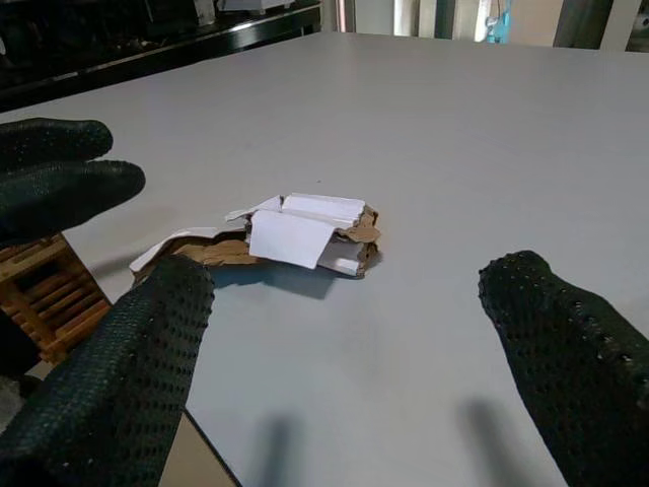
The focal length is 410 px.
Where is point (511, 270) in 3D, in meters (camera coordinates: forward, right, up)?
(0.092, 0.042, -0.007)

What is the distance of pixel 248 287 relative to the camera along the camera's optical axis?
0.776 feet

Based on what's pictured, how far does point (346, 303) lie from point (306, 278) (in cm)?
3.2

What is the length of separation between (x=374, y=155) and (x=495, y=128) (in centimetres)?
12.5

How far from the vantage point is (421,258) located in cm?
24.1

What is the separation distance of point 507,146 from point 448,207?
4.63 inches

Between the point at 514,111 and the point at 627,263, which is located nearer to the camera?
the point at 627,263

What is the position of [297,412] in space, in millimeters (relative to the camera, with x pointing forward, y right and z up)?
(169, -11, -71)

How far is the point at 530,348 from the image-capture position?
83 millimetres

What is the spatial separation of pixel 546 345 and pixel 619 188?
266 millimetres

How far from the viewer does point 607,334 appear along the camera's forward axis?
0.216ft

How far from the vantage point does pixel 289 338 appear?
20.2 centimetres

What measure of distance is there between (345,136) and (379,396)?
0.287 m

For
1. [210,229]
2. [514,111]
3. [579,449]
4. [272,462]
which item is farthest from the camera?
[514,111]

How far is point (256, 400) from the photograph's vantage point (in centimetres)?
17.6

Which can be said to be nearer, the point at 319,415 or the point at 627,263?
the point at 319,415

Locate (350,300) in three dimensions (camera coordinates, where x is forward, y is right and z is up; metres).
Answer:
(0.219, 0.014, -0.032)

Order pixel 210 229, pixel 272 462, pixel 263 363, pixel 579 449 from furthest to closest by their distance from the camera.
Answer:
pixel 210 229 → pixel 263 363 → pixel 272 462 → pixel 579 449

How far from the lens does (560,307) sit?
0.075 m

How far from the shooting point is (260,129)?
0.443 metres

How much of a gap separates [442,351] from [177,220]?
212 mm

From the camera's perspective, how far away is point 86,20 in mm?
1020

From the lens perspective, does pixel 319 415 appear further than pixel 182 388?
Yes
